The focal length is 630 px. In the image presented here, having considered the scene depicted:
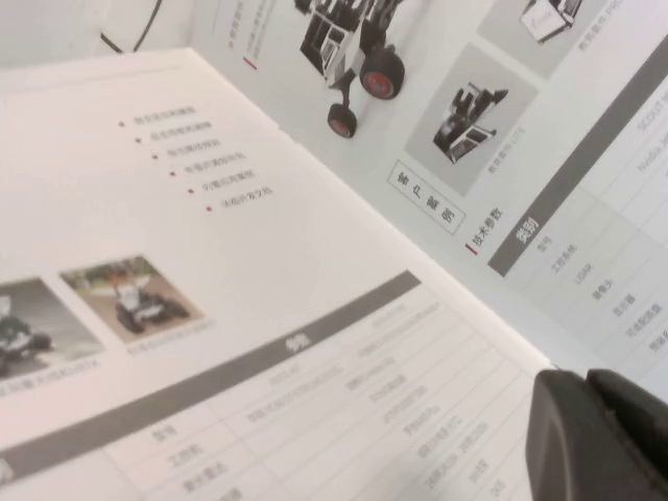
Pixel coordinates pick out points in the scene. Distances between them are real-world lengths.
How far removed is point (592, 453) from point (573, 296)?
0.153m

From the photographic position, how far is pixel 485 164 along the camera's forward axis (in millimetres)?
239

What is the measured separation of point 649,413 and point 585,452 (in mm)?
17

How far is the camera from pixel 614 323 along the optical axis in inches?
8.67

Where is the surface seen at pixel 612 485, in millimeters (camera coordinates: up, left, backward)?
(-27, -34, -76)

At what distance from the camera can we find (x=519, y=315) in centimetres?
23.9

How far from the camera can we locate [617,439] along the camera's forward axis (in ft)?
0.283

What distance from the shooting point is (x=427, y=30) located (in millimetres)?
245

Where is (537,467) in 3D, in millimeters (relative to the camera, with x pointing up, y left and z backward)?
(-36, -36, -110)

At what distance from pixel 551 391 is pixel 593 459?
0.069 feet

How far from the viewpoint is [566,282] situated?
228 millimetres

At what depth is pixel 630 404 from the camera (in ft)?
0.316

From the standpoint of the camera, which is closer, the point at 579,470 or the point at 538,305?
the point at 579,470

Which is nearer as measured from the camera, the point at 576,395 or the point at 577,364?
the point at 576,395

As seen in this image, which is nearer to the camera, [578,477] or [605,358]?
[578,477]

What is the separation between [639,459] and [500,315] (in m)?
0.163

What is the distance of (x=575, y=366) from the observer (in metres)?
0.229

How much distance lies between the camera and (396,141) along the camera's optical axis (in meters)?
0.258

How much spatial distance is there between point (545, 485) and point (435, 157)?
0.165 metres

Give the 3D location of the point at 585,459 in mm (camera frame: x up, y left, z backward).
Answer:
(-26, -33, -82)

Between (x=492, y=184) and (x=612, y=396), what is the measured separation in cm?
14.9
